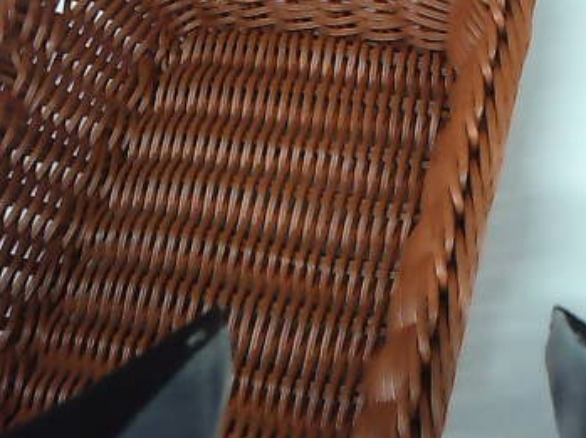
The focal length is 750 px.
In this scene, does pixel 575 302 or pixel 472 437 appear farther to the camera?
pixel 575 302

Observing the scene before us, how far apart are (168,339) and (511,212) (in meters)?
0.196

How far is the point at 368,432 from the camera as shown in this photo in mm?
184

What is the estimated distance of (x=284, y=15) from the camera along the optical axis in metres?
0.313

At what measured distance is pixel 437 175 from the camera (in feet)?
0.701

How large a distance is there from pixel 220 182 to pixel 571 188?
0.442ft

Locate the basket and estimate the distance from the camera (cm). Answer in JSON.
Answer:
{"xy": [259, 118], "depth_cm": 30.9}

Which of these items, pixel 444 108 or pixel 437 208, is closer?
pixel 437 208

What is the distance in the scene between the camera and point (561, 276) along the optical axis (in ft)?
0.847

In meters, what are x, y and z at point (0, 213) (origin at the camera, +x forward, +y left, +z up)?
(0.291, 0.104, 0.002)

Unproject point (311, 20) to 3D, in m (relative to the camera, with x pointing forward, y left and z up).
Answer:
(0.310, -0.007, 0.082)

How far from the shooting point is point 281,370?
0.268 metres

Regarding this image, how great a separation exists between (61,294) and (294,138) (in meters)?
0.106

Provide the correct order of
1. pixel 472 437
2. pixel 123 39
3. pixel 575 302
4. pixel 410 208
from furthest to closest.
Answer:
pixel 123 39 → pixel 410 208 → pixel 575 302 → pixel 472 437

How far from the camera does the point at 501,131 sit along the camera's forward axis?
22.3 centimetres

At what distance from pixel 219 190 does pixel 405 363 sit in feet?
0.444

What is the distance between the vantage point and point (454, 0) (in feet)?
0.882

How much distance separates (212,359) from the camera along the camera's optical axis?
104 millimetres
